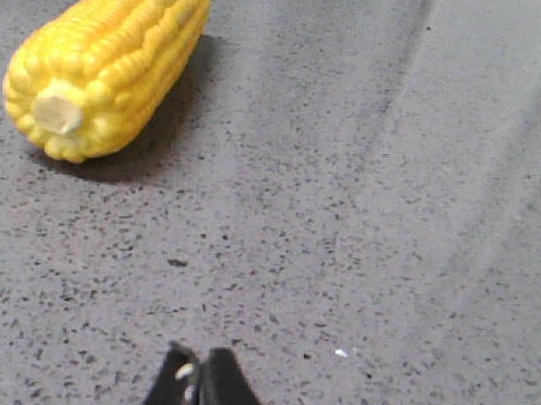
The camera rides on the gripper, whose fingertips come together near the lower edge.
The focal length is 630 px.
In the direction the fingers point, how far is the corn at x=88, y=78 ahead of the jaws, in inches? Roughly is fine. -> 4 inches
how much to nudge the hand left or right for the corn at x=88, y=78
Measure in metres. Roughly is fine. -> 0.04 metres left
